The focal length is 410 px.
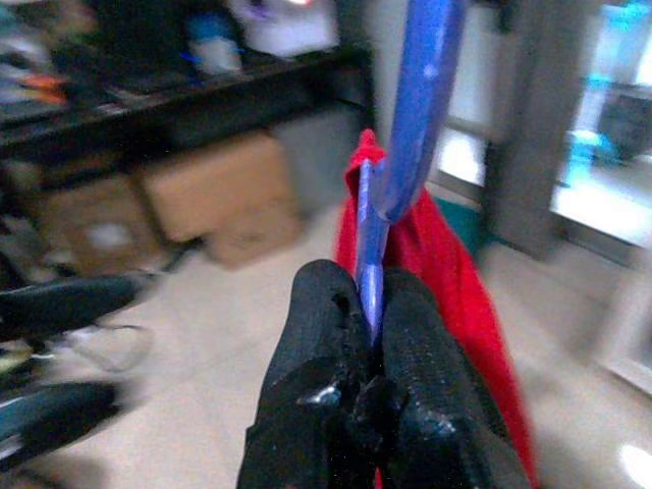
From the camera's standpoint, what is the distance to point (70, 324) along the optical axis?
7.75 inches

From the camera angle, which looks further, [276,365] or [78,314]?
[78,314]

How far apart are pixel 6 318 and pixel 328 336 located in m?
0.188

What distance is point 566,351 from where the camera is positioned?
937 millimetres

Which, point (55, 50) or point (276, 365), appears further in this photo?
point (55, 50)

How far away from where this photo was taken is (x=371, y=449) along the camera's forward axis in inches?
2.32

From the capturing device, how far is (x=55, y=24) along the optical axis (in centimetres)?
105.0

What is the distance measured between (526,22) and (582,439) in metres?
0.893

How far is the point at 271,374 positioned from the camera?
0.063 m

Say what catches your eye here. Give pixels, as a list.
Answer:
- blue-purple hanger [414, 102]

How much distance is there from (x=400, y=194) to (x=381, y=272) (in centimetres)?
2.0

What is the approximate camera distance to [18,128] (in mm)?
970

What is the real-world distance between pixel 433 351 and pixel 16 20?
1.359m

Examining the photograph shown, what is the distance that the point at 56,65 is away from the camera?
107.3cm

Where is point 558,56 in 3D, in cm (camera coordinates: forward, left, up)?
(90.1, -51.9, 40.7)

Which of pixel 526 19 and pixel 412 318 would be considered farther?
pixel 526 19

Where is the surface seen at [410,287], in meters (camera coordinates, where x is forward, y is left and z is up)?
(0.080, -0.017, -0.009)

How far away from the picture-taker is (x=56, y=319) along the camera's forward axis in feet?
0.634
